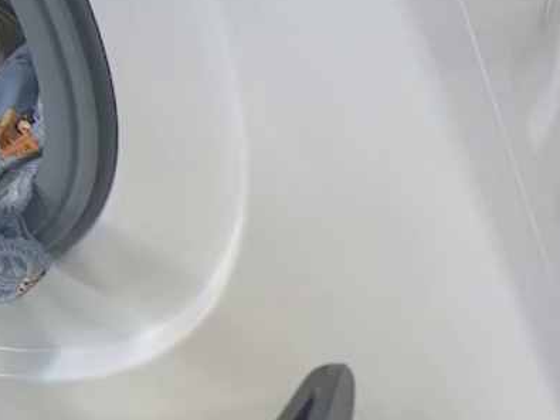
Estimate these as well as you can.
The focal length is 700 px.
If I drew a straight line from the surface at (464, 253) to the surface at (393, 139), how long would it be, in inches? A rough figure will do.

2 in

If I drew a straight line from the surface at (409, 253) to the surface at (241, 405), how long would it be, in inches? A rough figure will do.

7 in

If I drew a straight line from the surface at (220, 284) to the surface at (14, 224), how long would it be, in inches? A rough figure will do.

4 in

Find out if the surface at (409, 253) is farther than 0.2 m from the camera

yes

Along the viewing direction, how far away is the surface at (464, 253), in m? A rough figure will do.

0.28 m

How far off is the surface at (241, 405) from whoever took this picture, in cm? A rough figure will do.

42 cm

